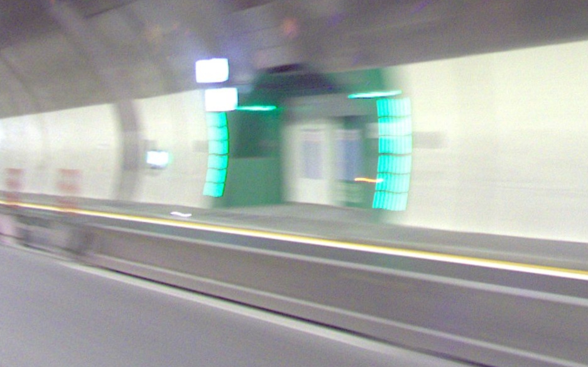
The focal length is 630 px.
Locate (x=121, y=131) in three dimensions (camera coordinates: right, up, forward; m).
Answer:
(-5.34, 1.64, 20.94)

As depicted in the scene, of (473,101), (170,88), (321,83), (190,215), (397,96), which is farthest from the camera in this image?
(170,88)

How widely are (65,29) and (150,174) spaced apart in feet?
16.1

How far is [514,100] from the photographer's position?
385 inches

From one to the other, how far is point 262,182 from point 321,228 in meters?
4.23

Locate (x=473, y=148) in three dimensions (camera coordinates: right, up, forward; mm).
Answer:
(3116, 568, 10540)

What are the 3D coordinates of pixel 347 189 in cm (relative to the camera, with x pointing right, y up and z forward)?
(126, -14, 1466)

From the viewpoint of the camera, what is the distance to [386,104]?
39.4 ft

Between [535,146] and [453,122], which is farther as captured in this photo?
[453,122]

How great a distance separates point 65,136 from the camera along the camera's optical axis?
80.1ft

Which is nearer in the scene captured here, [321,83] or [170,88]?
[321,83]

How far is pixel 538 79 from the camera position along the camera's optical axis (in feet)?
30.9

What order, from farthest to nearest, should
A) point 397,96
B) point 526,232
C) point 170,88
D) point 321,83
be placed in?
point 170,88, point 321,83, point 397,96, point 526,232

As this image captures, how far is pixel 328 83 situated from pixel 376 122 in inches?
101

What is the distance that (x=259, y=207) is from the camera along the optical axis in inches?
639

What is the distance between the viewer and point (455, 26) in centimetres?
1024

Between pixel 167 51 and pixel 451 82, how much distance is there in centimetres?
888

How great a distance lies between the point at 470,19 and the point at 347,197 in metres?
5.83

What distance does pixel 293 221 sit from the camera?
44.1ft

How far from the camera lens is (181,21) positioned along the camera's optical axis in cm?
1560

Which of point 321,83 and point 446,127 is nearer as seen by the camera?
point 446,127

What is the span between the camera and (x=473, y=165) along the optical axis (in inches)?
415

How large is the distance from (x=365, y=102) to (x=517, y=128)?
15.5ft
